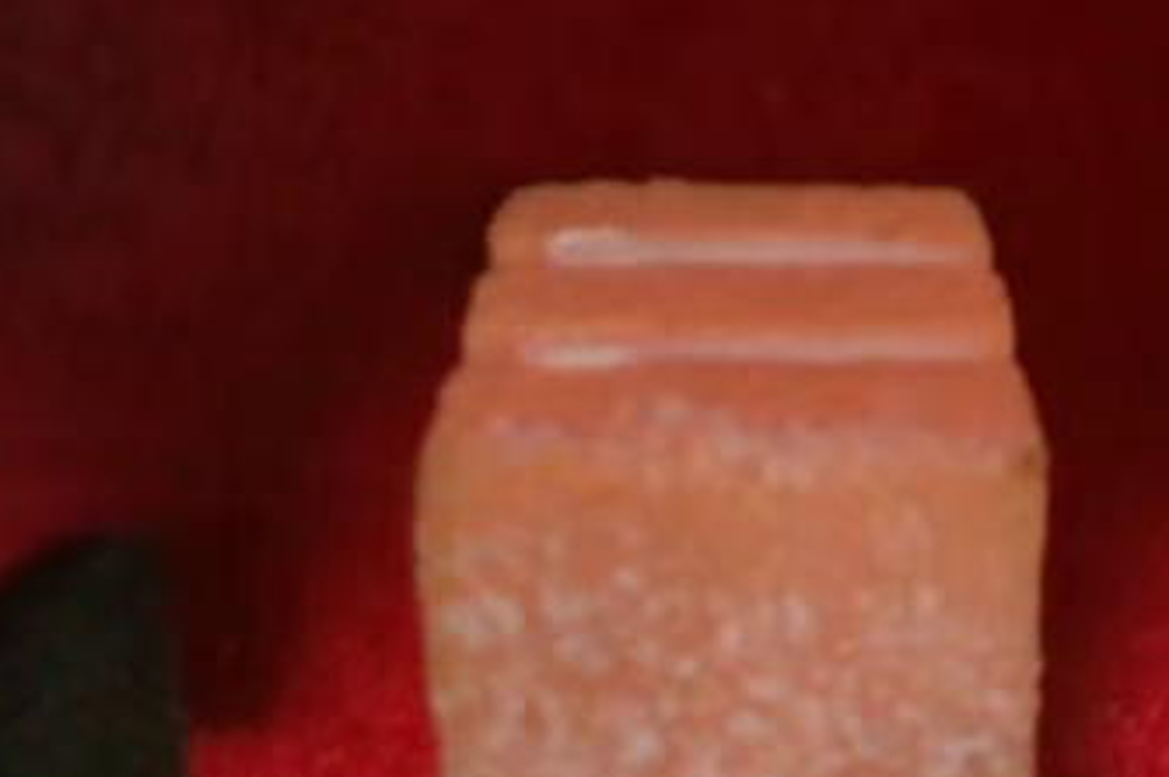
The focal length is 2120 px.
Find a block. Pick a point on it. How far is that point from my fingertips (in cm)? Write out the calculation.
Where the fingertips would meet: pixel (938, 659), depth ≈ 12.4 cm
Block: pixel (733, 488), depth ≈ 9.5 cm
Ahead = object depth − fingertip depth = 9.5 − 12.4 = -2.9 cm
Right of the fingertips ≈ -1.0 cm
Down from the fingertips ≈ -1.5 cm
Straight-line distance = √(ahead² + right² + down²) = √((-2.9)² + (-1.0)² + (-1.5)²) = 3.4 cm
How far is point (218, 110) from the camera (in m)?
0.12
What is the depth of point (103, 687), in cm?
11.0
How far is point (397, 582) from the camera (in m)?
0.13
